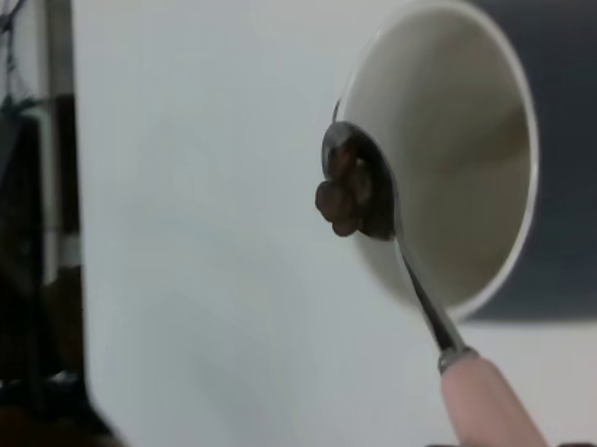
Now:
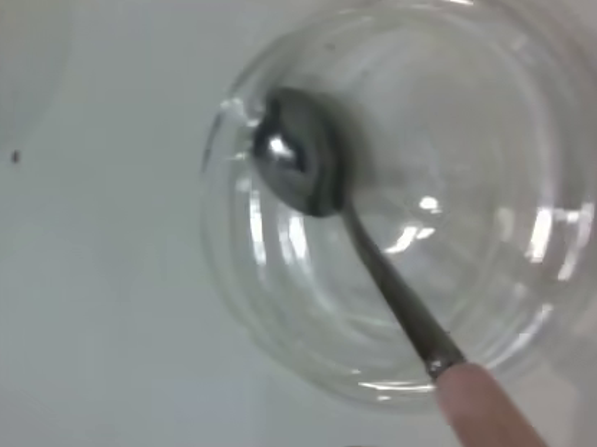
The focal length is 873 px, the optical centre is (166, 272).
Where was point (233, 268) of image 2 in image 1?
out of view
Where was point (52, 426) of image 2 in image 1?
out of view
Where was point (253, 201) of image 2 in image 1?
out of view
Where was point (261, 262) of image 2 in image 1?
out of view
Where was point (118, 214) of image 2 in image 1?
out of view
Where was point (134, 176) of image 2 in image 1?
out of view
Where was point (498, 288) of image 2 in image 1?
out of view
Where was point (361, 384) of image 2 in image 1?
out of view
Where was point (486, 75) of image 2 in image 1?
out of view
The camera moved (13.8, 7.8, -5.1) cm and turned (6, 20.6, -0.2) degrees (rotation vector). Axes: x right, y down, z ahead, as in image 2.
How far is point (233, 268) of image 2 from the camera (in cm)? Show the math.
Match in image 1: out of view, so can't triangulate
Estimated depth ≈ 23.1 cm
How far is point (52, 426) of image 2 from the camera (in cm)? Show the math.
Match in image 1: out of view, so can't triangulate
Estimated depth ≈ 29.7 cm
